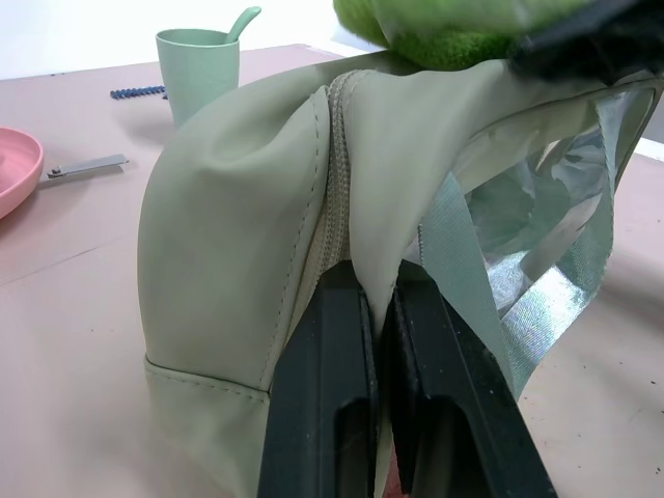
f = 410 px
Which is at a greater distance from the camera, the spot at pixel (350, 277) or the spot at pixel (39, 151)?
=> spot at pixel (39, 151)
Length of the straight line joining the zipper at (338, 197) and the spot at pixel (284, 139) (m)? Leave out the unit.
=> 0.02
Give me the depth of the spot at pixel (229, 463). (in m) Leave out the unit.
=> 0.13
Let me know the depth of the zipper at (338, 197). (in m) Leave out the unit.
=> 0.10
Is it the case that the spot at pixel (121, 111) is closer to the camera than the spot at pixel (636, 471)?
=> no
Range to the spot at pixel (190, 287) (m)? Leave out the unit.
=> 0.11
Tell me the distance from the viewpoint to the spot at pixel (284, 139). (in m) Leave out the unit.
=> 0.10
